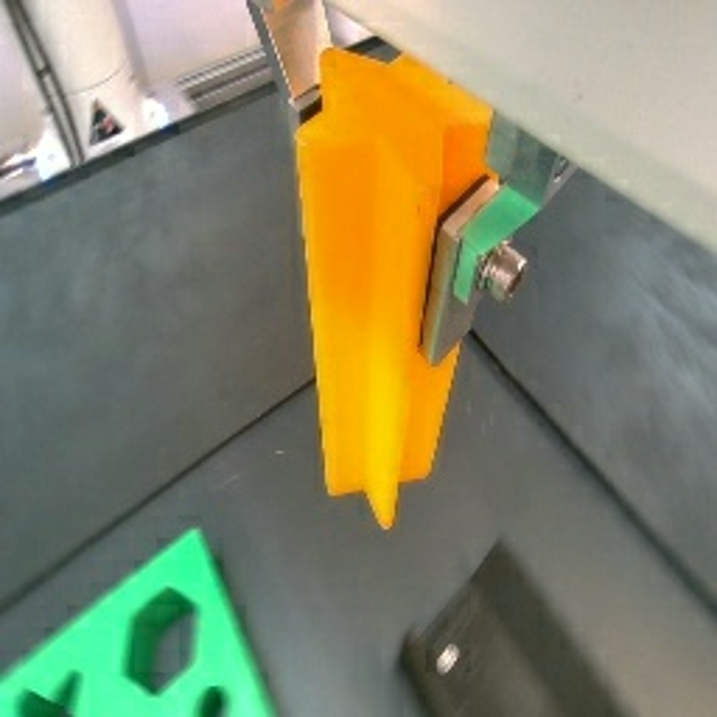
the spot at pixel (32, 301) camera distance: 0.345 meters
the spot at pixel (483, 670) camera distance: 0.322 meters
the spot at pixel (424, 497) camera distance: 0.395 meters
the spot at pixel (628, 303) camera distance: 0.389 meters
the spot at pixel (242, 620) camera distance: 0.347 meters
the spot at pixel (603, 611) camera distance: 0.347 meters
